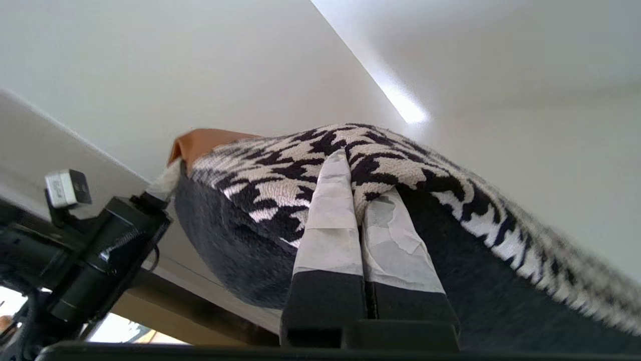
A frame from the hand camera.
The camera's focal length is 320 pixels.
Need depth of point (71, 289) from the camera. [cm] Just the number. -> 34.7
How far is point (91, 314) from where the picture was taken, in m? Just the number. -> 0.355
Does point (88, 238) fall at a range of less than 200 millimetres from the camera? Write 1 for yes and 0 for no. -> 0
